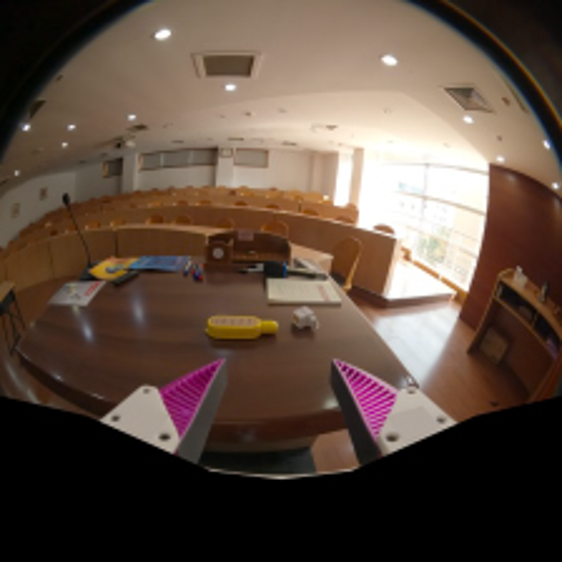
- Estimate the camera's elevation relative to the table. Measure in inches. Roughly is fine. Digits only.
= 14
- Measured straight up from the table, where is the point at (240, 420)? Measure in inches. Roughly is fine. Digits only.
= 0
